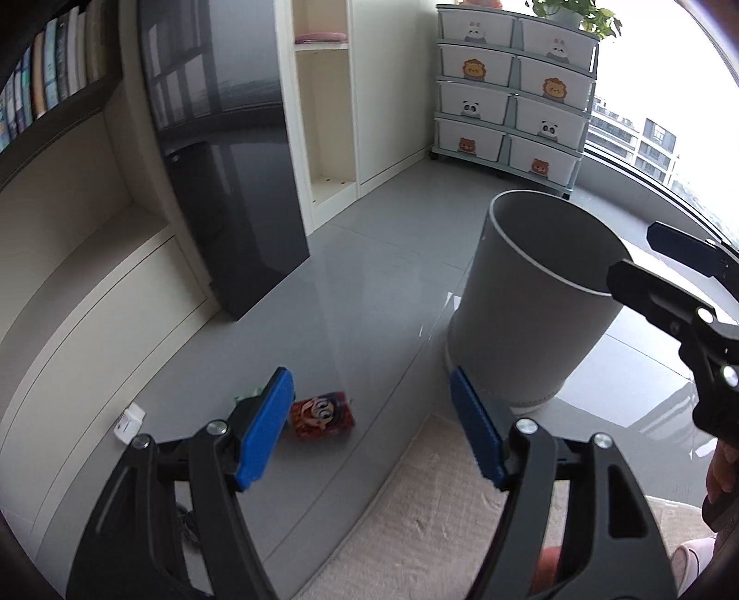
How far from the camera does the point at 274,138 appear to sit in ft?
1.487

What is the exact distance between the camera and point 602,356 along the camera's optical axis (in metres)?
0.461

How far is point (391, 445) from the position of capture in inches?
15.41

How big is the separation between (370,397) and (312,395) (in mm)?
98

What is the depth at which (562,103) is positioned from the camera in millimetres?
677

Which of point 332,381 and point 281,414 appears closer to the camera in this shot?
point 281,414

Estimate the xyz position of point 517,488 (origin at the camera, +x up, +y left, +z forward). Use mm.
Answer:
(-45, -35, 51)

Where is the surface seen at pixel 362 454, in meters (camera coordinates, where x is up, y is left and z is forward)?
(-0.232, 0.013, 0.383)

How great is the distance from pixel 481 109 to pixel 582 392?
3.473 ft

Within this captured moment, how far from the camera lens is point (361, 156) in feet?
2.664

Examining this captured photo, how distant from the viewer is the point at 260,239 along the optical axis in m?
0.542

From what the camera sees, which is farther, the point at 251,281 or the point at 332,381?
the point at 251,281

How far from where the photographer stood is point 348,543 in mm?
282

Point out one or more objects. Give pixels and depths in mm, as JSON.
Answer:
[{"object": "snack packet", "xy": [322, 413], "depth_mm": 371}]

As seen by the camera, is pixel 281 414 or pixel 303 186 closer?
pixel 281 414

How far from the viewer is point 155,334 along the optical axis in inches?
17.67

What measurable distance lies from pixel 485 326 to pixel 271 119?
1.645 feet

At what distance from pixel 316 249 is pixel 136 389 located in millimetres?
564
